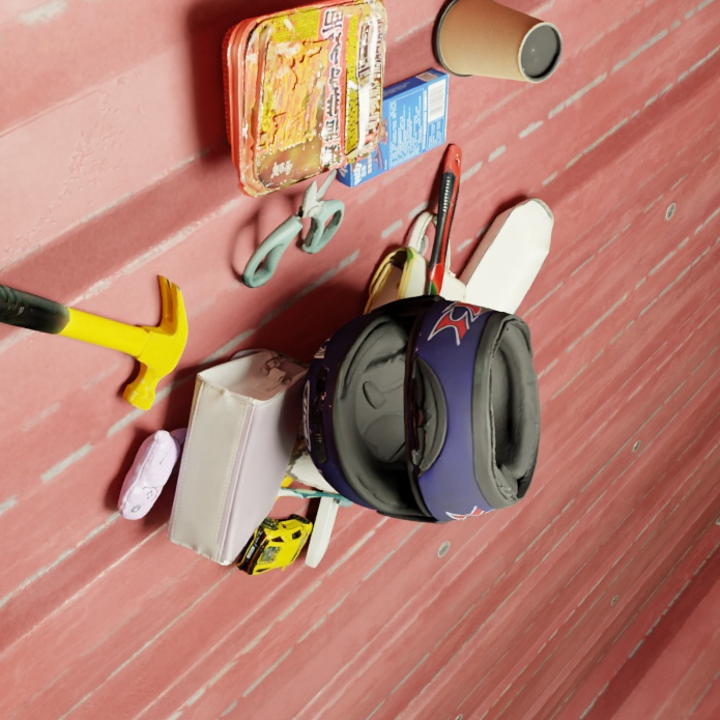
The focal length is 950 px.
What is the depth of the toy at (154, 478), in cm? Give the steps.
Opposite edges: (177, 428), (132, 520)
Physical span ≈ 10.7 cm
Span in pixels = √((177 − 132)² + (520 − 428)²) = 102 px
Depth = focal length × physical span / span in pixels = 950 × 10.7 / 102 = 99.7 cm
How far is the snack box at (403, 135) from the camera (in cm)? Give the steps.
Opposite edges: (337, 179), (448, 75)
Physical span ≈ 16.7 cm
Span in pixels = √((448 − 337)² + (179 − 75)²) = 152 px
Depth = focal length × physical span / span in pixels = 950 × 16.7 / 152 = 104.4 cm
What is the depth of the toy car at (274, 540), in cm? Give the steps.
Opposite edges: (294, 514), (254, 575)
Physical span ≈ 9.4 cm
Span in pixels = √((294 − 254)² + (575 − 514)²) = 73 px
Depth = focal length × physical span / span in pixels = 950 × 9.4 / 73 = 122.3 cm
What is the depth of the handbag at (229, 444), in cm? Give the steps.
Opposite edges: (263, 349), (221, 564)
Physical span ≈ 23.9 cm
Span in pixels = √((263 − 221)² + (564 − 349)²) = 219 px
Depth = focal length × physical span / span in pixels = 950 × 23.9 / 219 = 103.7 cm
